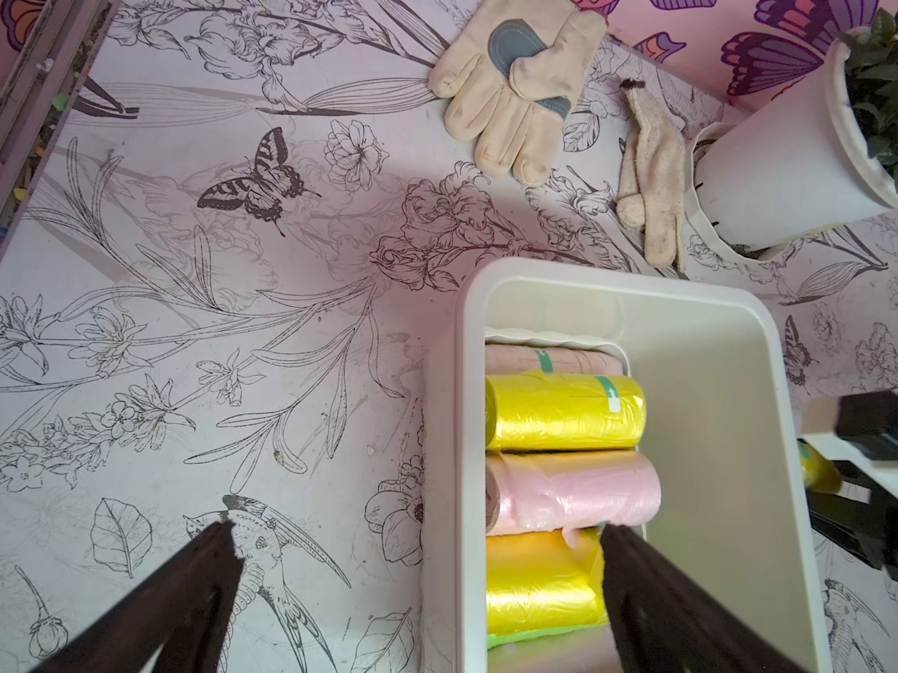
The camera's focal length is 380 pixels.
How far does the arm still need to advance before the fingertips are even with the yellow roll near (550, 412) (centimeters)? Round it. 14 centimeters from the fingertips.
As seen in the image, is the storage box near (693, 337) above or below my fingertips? In the image, the storage box near (693, 337) is above the fingertips.
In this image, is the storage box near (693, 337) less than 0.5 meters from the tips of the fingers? yes
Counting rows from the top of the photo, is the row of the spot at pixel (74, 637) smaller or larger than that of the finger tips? The row number is larger for the spot at pixel (74, 637).
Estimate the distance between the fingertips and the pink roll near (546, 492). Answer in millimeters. Around 161 millimeters, I'd say.
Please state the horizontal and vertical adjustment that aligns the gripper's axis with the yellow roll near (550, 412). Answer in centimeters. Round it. Move 8 centimeters to the right and 7 centimeters down.
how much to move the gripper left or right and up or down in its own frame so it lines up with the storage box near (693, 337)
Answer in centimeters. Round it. Aligning the claw with the storage box near (693, 337) in gripper coordinates takes 19 centimeters to the right and 4 centimeters down.
